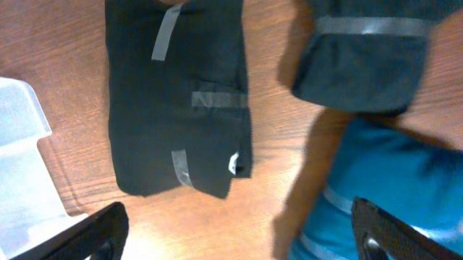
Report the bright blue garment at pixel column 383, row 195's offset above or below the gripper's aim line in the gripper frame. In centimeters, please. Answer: Down: 6.3 centimeters.
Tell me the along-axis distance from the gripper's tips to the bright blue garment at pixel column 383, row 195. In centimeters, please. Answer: 8.7 centimeters.
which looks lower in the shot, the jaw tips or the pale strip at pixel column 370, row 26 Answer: The jaw tips.
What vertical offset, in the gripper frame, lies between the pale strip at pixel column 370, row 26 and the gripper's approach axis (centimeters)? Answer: Up: 6.9 centimeters.
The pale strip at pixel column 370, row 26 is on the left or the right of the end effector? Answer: Right.
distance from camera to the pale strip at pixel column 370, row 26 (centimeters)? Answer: 19.5 centimeters.
